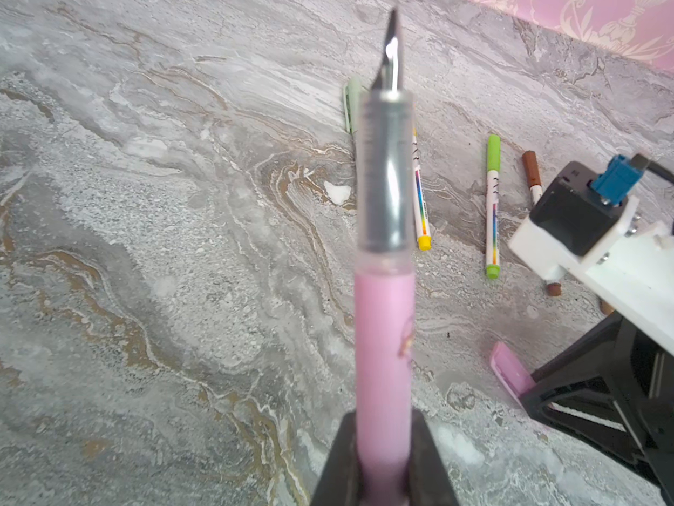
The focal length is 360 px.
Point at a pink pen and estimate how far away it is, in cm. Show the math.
Position in the image: (384, 271)
Endpoints: (354, 280), (414, 280)
Size in pixels = 414 − 354 = 60 px
Physical size ≈ 1.1 cm
Distance from the camera = focal length × physical size ÷ size in pixels = 360 × 1.1 ÷ 60 = 6.6 cm
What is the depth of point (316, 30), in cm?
35.4
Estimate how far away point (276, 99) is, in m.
0.30
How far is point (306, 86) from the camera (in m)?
0.32
